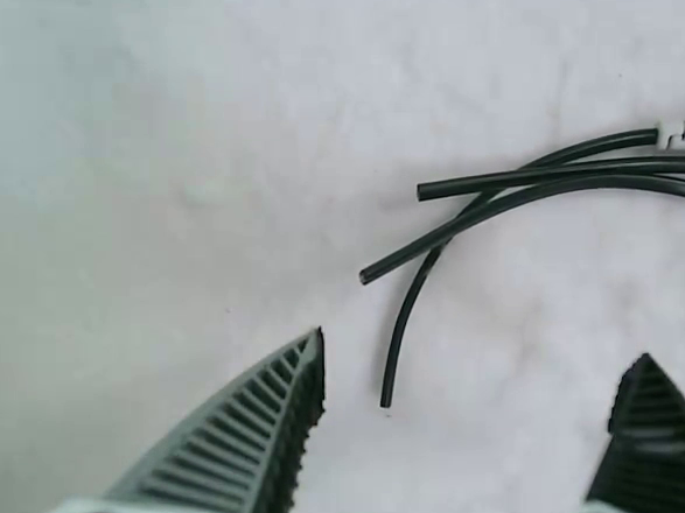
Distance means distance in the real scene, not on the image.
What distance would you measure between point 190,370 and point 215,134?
7.4cm

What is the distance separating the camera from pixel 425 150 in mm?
160

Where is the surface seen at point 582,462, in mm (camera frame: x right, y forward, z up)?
(73, 158, -62)

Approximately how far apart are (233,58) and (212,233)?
0.06 metres

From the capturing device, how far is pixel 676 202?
156mm

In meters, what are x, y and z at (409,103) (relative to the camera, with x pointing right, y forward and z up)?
(0.020, 0.160, 0.047)

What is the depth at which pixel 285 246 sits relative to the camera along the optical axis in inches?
6.44

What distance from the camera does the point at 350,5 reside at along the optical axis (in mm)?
162

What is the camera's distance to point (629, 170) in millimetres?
150

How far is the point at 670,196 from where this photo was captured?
0.511 feet

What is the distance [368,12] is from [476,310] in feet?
0.32

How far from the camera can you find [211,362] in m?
0.17

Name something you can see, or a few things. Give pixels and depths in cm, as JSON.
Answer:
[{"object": "table", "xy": [123, 146], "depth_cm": 16.7}]

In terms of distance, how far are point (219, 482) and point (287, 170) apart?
0.332ft

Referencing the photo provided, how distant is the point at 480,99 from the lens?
0.521 ft
